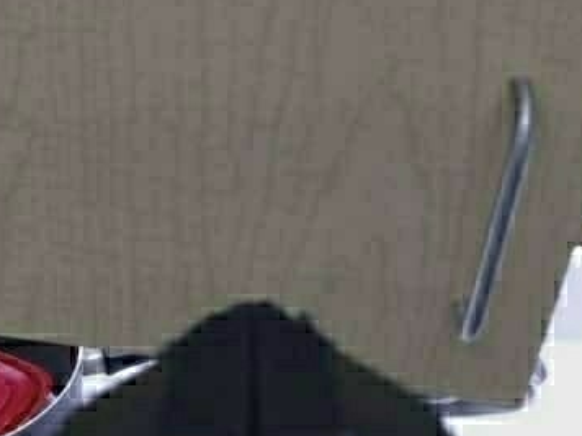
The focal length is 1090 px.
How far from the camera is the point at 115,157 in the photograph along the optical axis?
0.433 m

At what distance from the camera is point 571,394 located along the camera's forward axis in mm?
954

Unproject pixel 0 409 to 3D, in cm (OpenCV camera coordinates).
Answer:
(-21.8, 14.3, 80.2)

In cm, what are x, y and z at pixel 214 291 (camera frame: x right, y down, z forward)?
(-3.3, 3.1, 46.4)

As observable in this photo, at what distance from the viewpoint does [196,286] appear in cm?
46.2

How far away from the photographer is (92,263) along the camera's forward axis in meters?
0.458

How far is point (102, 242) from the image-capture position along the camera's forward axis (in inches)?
17.86

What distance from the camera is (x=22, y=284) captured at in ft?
1.520

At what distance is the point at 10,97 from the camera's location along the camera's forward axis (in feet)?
1.382

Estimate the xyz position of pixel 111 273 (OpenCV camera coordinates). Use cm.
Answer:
(-7.6, 2.4, 45.9)

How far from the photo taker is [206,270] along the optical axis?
0.458 m

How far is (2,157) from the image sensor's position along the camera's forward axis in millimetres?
437
